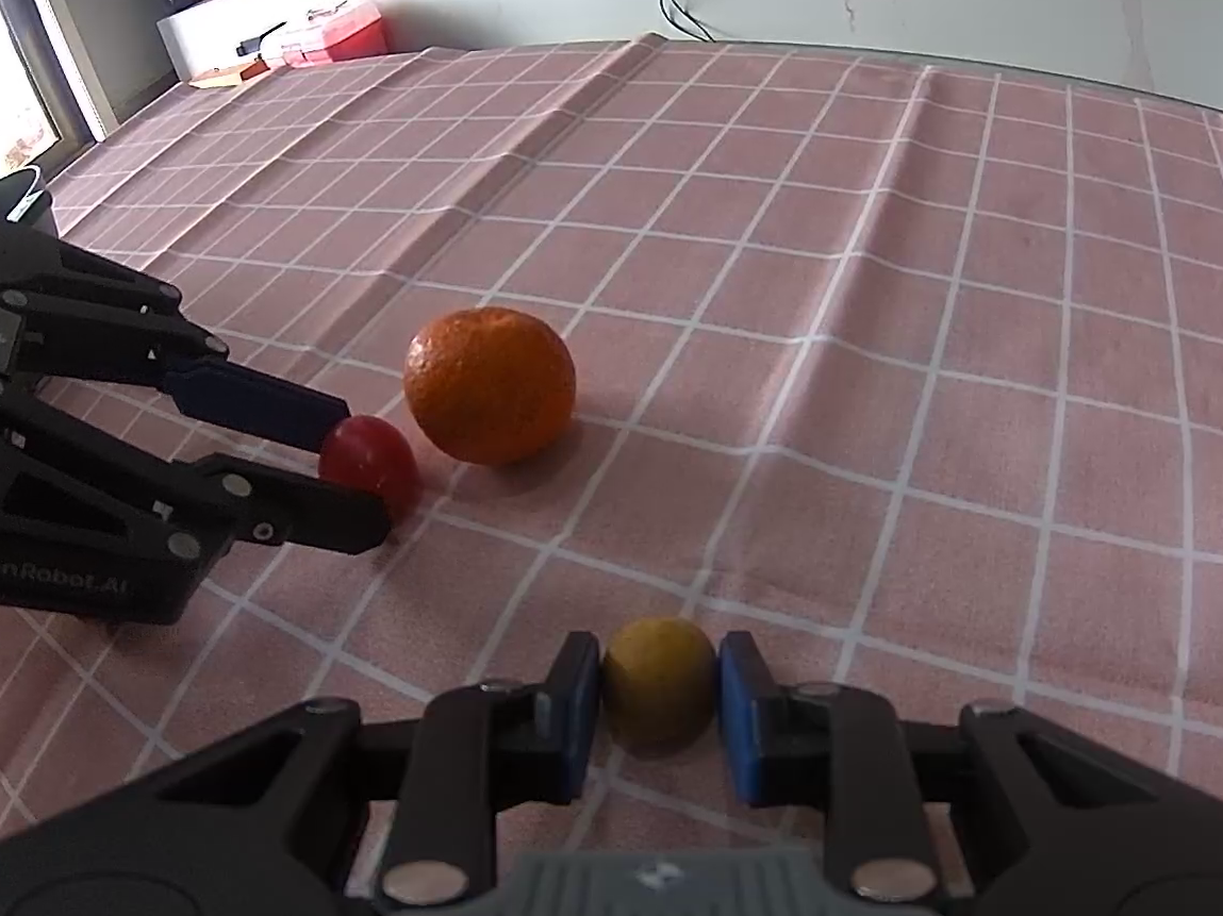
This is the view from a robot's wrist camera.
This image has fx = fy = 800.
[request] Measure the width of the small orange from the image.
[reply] 4.5 cm
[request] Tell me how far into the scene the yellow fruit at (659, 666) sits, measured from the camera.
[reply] 14.3 cm
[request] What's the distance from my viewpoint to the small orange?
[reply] 19.5 cm
